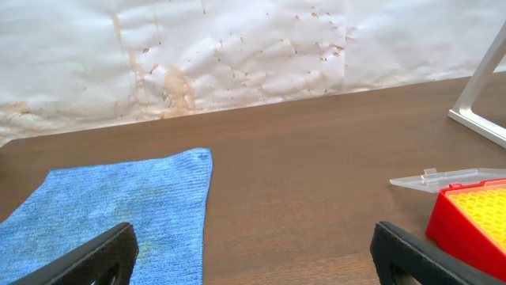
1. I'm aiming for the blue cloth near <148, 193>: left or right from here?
Left, I think.
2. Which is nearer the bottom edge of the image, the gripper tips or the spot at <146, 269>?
The spot at <146, 269> is closer to the bottom edge than the gripper tips.
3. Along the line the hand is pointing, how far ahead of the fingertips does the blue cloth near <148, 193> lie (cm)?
22.9cm more.
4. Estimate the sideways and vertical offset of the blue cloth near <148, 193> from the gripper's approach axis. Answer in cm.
Shift 16.5cm left and 16.4cm down.
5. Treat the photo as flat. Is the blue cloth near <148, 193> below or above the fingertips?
The blue cloth near <148, 193> appears above the fingertips in the photo.
